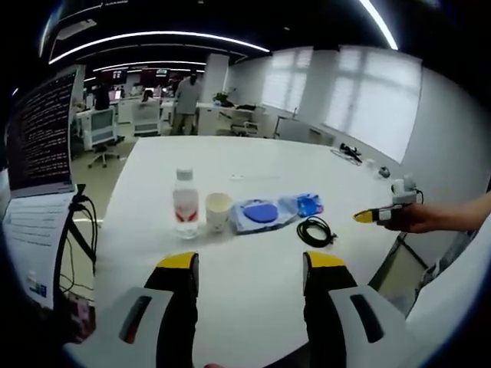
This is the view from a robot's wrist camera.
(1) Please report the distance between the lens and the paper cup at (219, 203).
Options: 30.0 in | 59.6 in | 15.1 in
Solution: 15.1 in
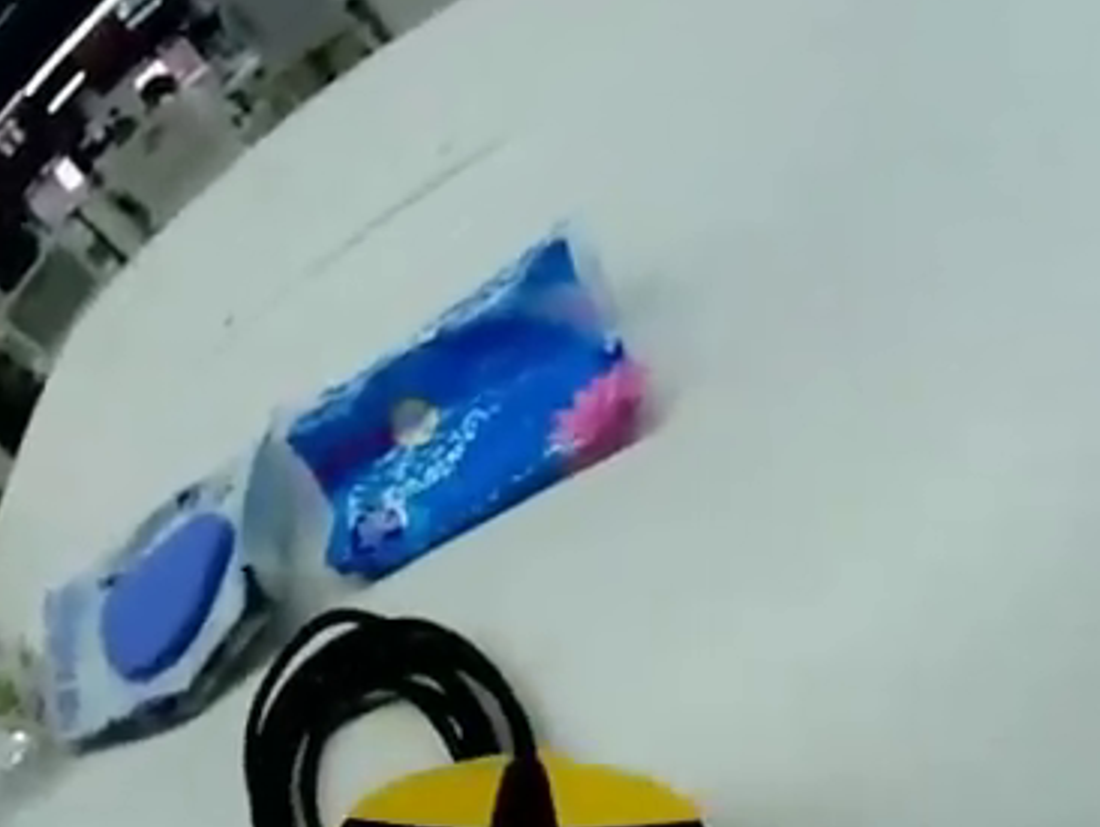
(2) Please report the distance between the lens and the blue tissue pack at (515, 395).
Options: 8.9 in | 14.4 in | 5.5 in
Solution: 8.9 in
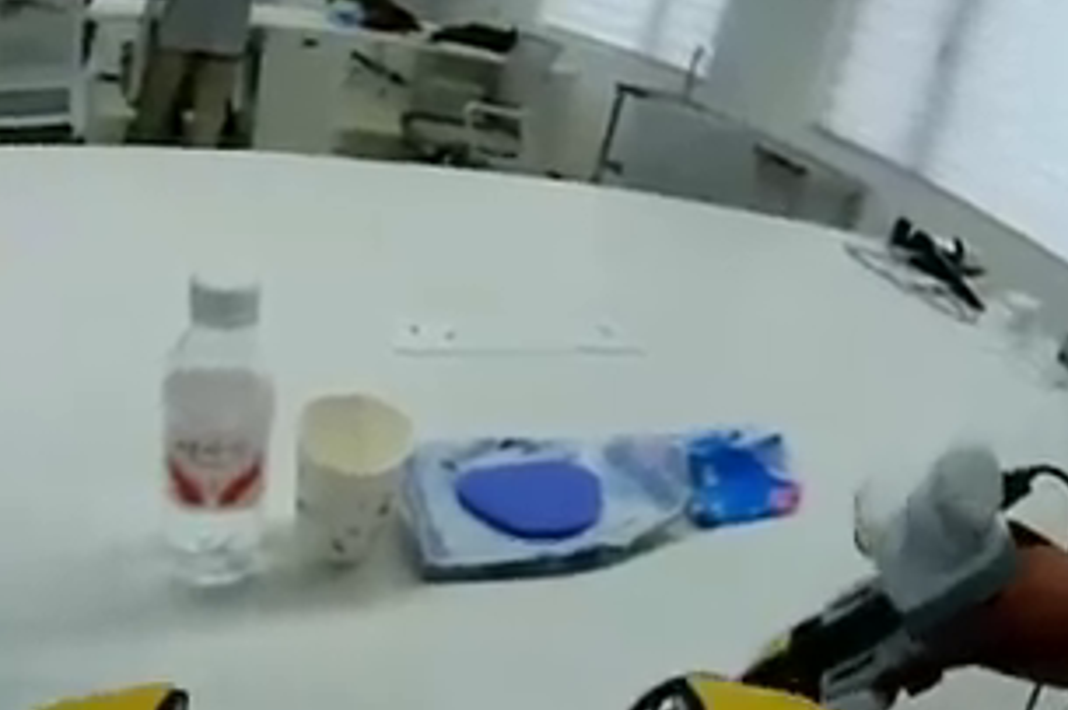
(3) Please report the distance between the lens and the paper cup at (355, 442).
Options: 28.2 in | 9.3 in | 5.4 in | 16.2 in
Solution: 16.2 in
